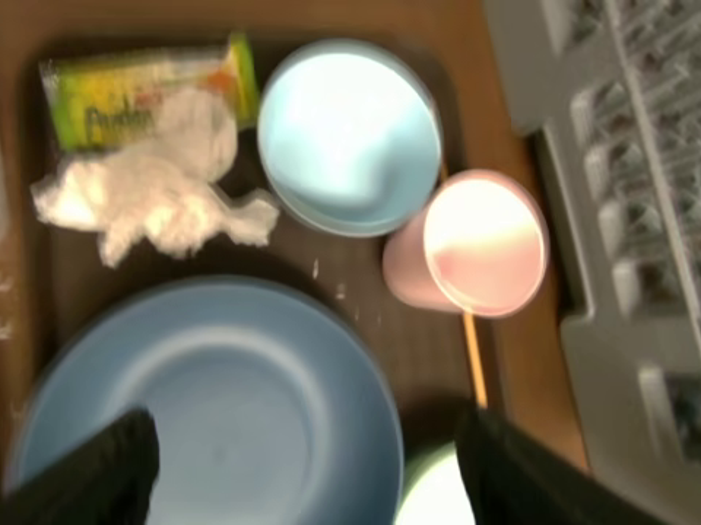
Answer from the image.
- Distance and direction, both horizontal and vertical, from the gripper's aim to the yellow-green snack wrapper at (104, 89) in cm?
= left by 12.4 / up by 4.0
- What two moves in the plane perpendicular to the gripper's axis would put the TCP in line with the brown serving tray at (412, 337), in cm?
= right by 7.6 / down by 12.1
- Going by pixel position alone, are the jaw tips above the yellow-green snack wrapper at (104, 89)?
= No
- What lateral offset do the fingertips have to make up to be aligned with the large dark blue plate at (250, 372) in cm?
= left by 3.4
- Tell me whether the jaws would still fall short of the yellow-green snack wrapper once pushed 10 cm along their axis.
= Yes
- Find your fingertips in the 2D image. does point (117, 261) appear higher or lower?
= Higher
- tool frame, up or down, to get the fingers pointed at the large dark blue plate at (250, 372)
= down
